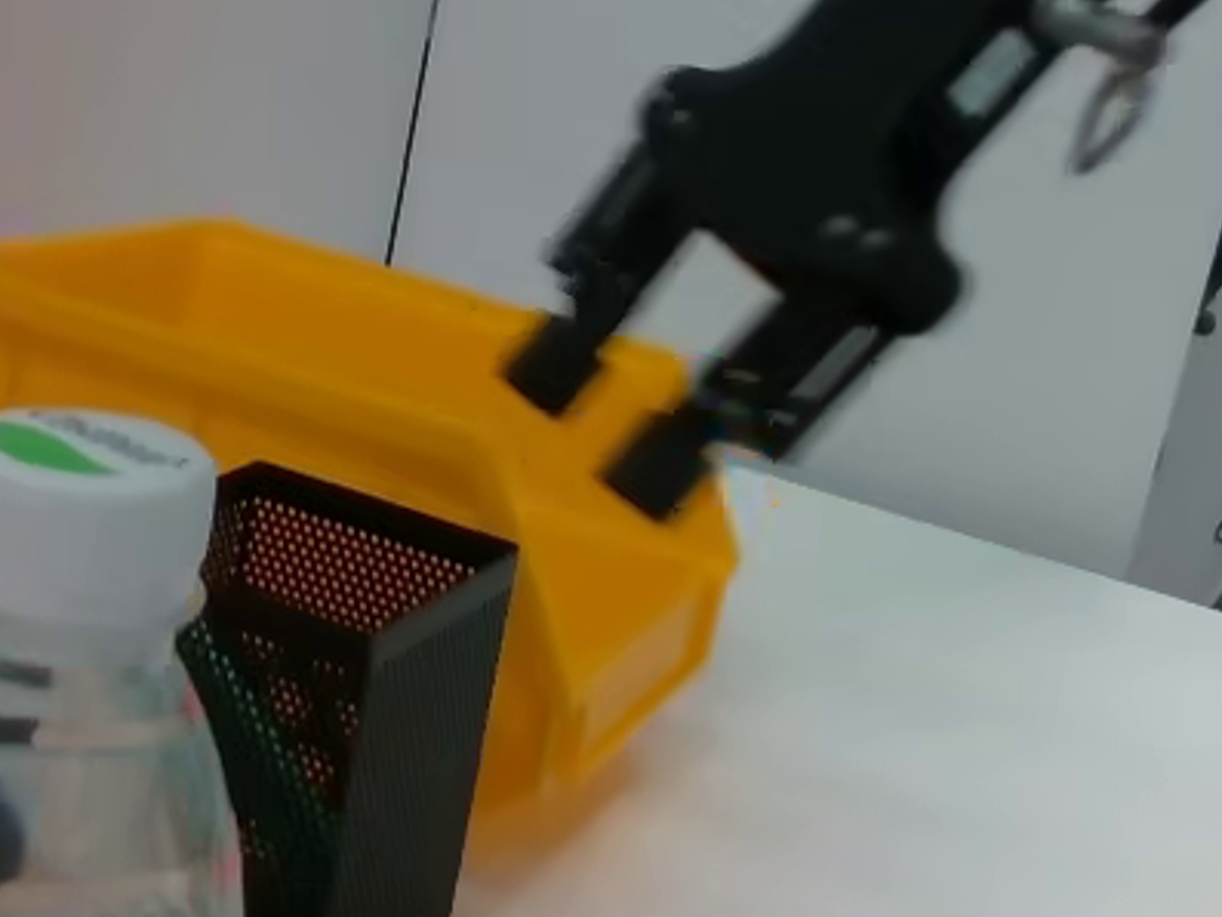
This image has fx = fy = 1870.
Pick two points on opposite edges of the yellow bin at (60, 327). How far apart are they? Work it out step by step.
Real size ≈ 23.5 cm
Edge pixels: (71, 238), (700, 664)
Size in pixels = √((700 − 71)² + (664 − 238)²) = 760 px
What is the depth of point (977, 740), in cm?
64.9
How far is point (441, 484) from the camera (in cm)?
47.8
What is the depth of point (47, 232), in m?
0.691
